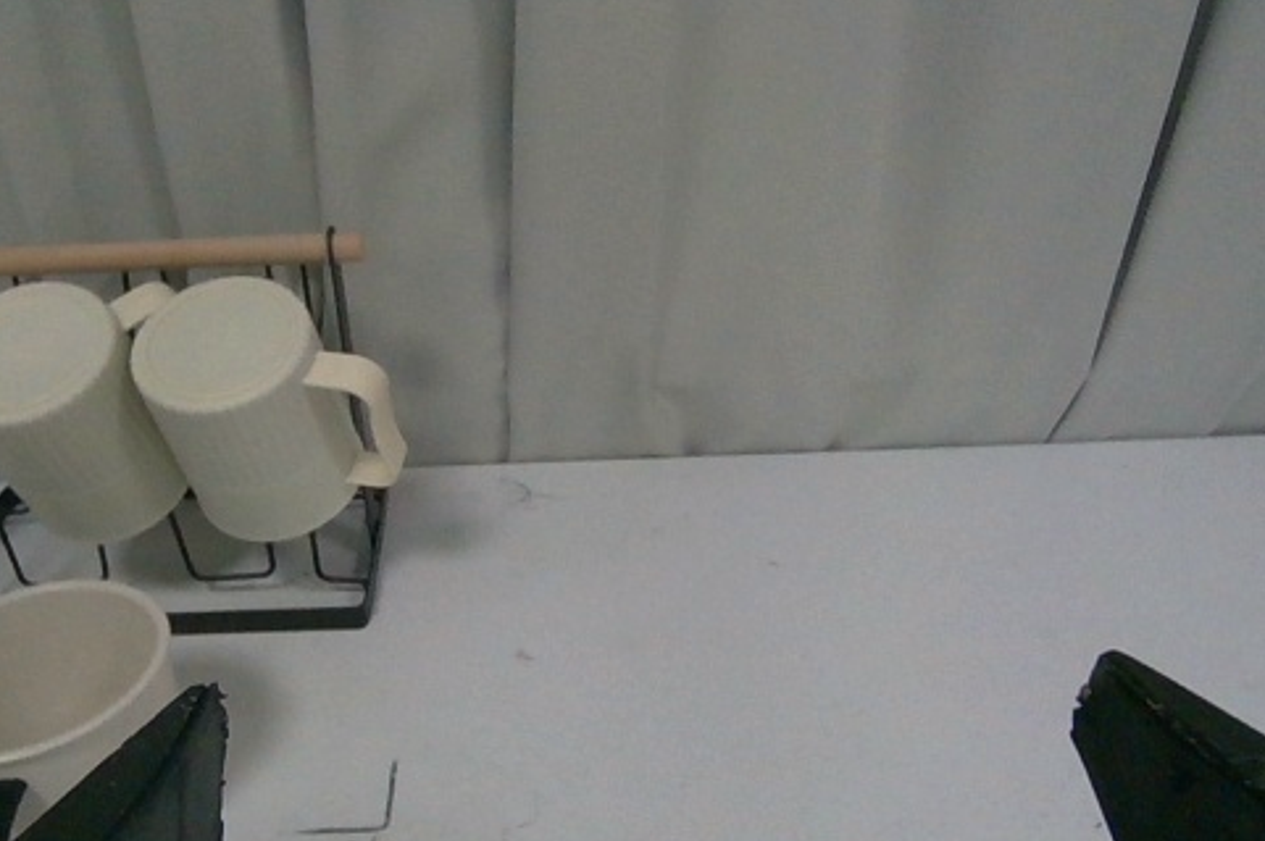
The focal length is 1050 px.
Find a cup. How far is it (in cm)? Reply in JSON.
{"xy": [235, 371], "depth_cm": 41.5}
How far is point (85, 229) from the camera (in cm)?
53.0
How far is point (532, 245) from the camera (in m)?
0.545
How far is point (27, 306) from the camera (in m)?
0.434
